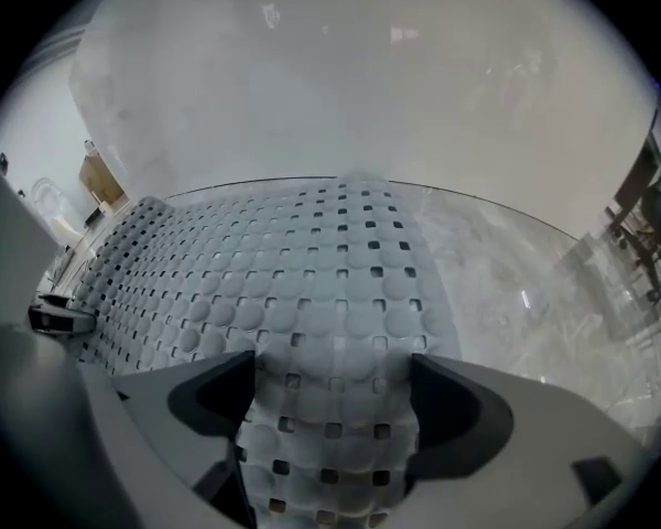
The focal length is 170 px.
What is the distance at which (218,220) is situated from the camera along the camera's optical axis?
6.09 inches

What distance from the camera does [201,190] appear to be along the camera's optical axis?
313mm

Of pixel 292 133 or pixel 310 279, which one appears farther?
pixel 292 133

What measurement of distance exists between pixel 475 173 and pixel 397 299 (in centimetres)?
24.6

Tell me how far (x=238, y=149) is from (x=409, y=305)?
0.334 metres

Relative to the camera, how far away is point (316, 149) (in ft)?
0.725

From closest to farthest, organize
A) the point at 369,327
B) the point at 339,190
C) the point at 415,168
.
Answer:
1. the point at 369,327
2. the point at 339,190
3. the point at 415,168

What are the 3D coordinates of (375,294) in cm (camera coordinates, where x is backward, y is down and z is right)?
(-10.5, 2.0, 2.9)

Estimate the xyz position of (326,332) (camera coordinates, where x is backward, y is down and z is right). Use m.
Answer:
(-0.095, 0.041, -0.002)

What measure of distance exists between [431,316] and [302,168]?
0.878 feet

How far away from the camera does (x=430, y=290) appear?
0.105m

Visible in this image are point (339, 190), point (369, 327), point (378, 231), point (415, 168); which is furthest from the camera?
point (415, 168)

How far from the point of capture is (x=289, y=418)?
68 mm

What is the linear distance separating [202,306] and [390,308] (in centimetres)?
13.7

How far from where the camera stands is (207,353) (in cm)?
9.1

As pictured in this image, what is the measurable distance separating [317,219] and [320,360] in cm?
10.9

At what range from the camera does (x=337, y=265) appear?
0.118 meters

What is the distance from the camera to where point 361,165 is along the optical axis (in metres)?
0.226

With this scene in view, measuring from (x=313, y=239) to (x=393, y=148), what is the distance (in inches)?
7.23

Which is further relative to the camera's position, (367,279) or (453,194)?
(453,194)

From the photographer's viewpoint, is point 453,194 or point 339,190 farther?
point 453,194

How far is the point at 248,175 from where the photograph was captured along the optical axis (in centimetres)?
27.3

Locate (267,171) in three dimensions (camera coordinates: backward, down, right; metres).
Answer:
(-0.262, -0.162, -0.110)
